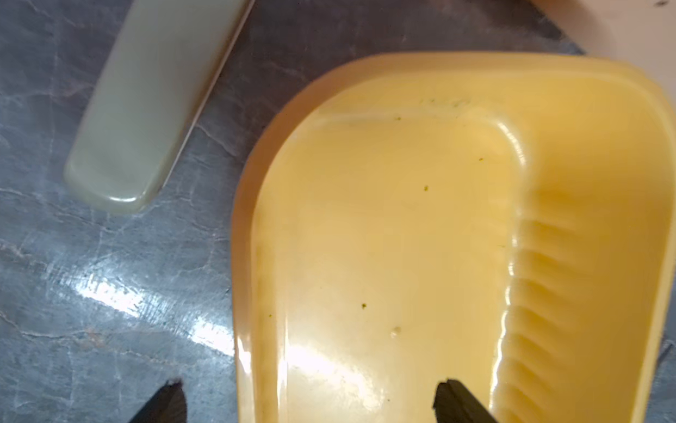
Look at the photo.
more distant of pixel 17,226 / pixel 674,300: Pixel 674,300.
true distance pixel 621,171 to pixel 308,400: 0.173 m.
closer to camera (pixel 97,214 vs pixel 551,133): Pixel 97,214.
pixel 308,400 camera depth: 0.198 m.
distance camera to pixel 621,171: 0.154 m.
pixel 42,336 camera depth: 0.151 m.
